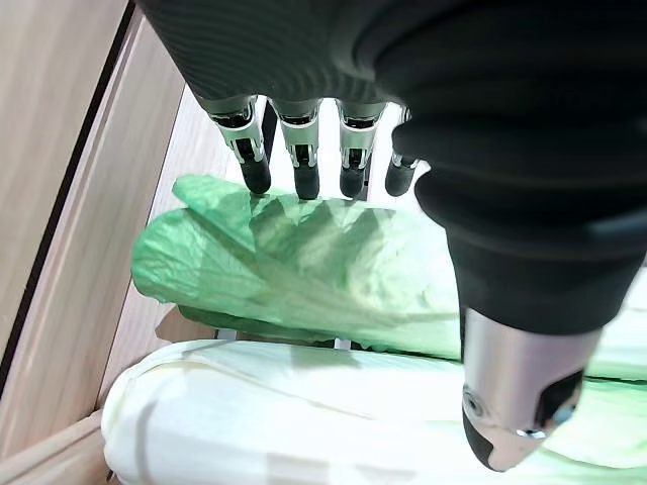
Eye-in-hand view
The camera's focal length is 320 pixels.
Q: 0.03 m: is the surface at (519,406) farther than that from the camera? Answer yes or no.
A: yes
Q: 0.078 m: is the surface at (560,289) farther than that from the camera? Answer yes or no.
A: no
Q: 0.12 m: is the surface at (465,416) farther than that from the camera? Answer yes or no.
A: no
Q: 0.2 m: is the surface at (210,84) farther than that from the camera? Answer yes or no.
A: no
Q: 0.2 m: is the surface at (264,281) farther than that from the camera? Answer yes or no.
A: no
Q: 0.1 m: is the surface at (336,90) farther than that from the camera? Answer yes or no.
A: no
